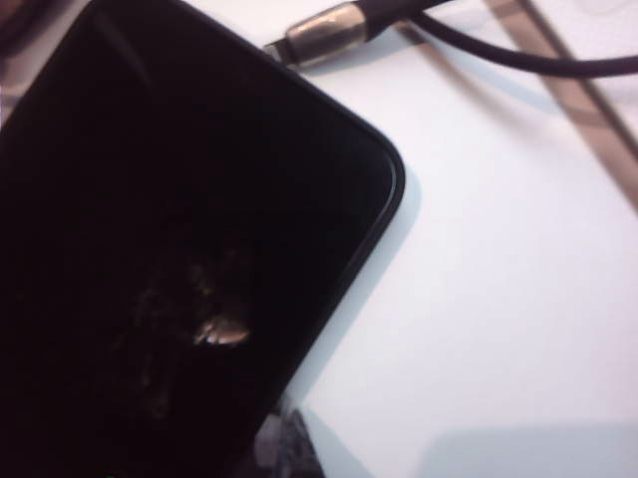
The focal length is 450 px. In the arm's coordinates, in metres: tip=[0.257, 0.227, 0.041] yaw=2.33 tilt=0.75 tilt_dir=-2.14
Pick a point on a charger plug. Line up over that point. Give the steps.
Charger plug: pixel (325, 34)
Where the gripper would land: (297, 404)
Error right in the image ≈ 0.007 m
Error up in the image ≈ 0.089 m
Image right, in the arm's axes = (cos(yaw), sin(yaw)) = (cos(2.33), sin(2.33)) = (-0.688, 0.725)
Image up, in the arm's axes = (-sin(yaw), cos(yaw)) = (-0.725, -0.688)
Move = error right × image right + error up × image up = 0.007 × (-0.688, 0.725) + 0.089 × (-0.725, -0.688) = (-0.069, -0.056) m
Goal = tip + move = (0.257, 0.227) + (-0.069, -0.056) = (0.188, 0.171) m
Length of the move = √((-0.069)² + (-0.056)²) = 0.089 m
Lined up before moving (within 0.02 m)? 0.089 ≥ 0.02, so no
